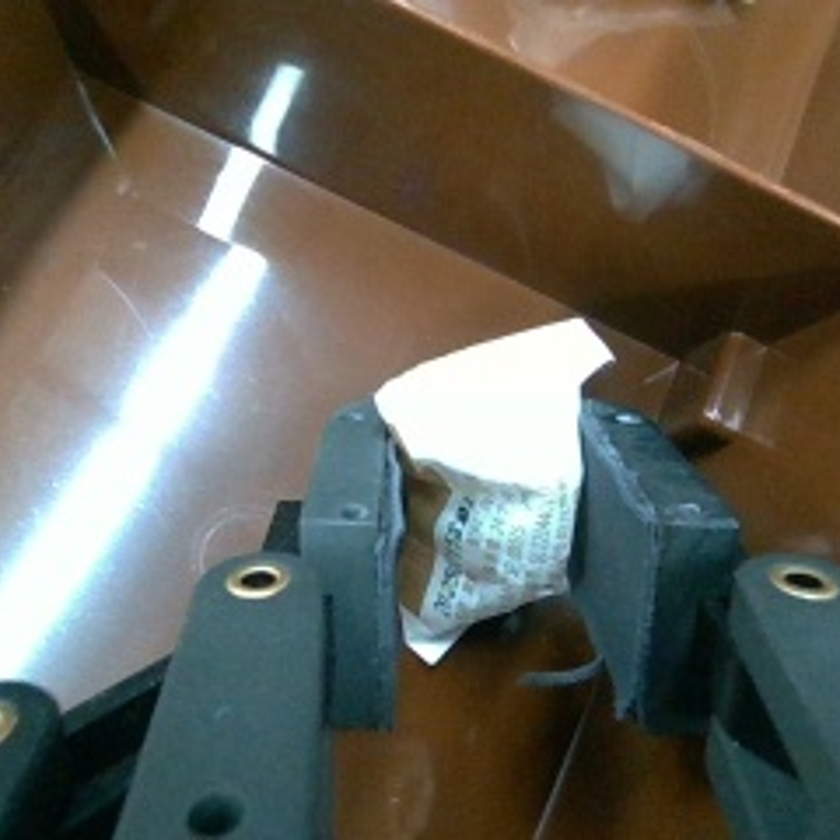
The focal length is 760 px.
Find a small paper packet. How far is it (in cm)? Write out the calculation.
Location: (481, 411)
Edge pixels: (489, 344), (521, 604)
Size in the image = √((521 − 489)² + (604 − 344)²) = 262 px
True size ≈ 3.1 cm
Depth = focal length × true size ÷ size in the image = 760 × 3.1 ÷ 262 = 9.0 cm
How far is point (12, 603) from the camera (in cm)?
11.2
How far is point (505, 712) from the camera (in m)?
0.119
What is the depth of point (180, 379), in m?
0.121
